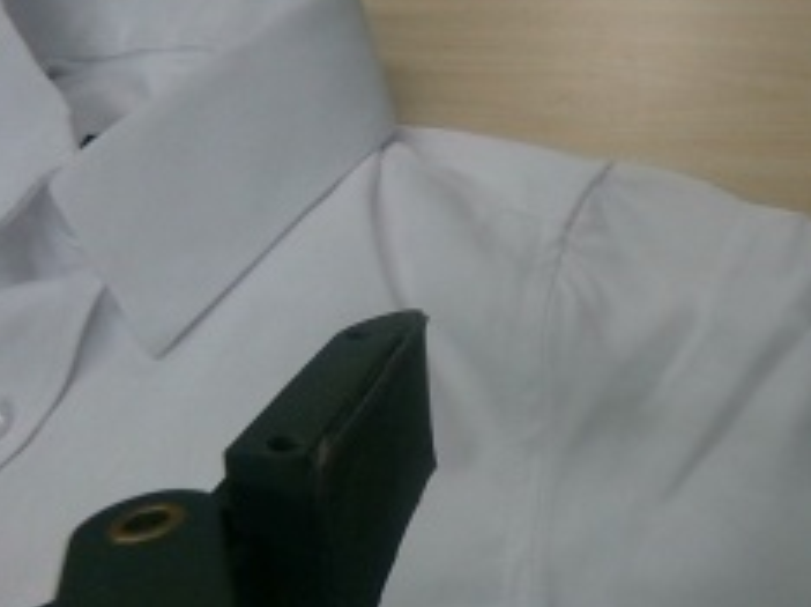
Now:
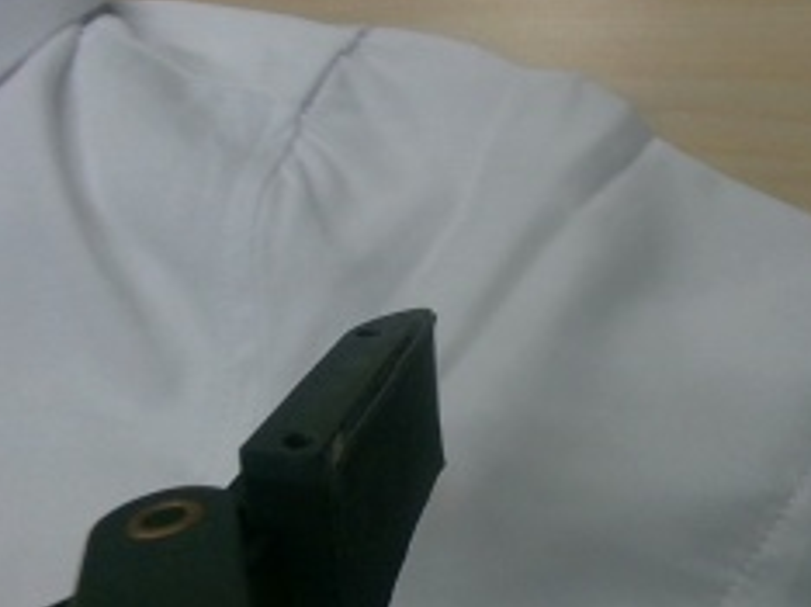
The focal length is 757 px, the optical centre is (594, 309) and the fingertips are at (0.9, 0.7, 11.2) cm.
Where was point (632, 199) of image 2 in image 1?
out of view
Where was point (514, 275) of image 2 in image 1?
[754, 383]
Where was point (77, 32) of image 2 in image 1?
[379, 158]
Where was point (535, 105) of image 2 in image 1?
[762, 237]
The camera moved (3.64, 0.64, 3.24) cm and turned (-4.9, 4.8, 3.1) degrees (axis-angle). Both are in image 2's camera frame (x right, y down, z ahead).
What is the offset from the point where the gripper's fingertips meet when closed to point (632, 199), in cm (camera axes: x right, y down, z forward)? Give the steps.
In image 1: out of view, so can't triangulate
Depth ≈ 14.7 cm
Right of the camera = (x − centre x) × depth / focal length = (632 − 594) × 14.7 / 757 = 0.7 cm
Down from the camera = (y − centre y) × depth / focal length = (199 − 309) × 14.7 / 757 = -2.1 cm
Offset = (right, down, depth) − fingertips = (0.7, -2.1, 14.7) − (0.9, 0.7, 11.2) = (-0.2, -2.8, 3.5) cm
Would the fingertips close on that exact spot? no
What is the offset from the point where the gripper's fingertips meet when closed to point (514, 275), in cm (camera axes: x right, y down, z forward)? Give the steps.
In image 1: (754, 383)
Lens distortion: small
Corrected for the turn = (754, 383) rotated by (4.9, -4.8, -3.1) degrees = (690, 311)
Shift in x = 690 − 514 = 176 px
Pixels from centre = 690 − 594 = 96 px
Depth = (focal length × move right − pixels from centre × move ahead) / shift = (757 × 3.64 − 96 × 3.24) / 176 = (2755.48 − 311.04) / 176 = 2444.44 / 176 = 13.9 cm
Right of the camera = (x − centre x) × depth / focal length = (514 − 594) × 13.9 / 757 = -1.5 cm
Down from the camera = (y − centre y) × depth / focal length = (275 − 309) × 13.9 / 757 = -0.6 cm
Offset = (right, down, depth) − fingertips = (-1.5, -0.6, 13.9) − (0.9, 0.7, 11.2) = (-2.4, -1.3, 2.7) cm
Would the fingertips close on that exact spot? no
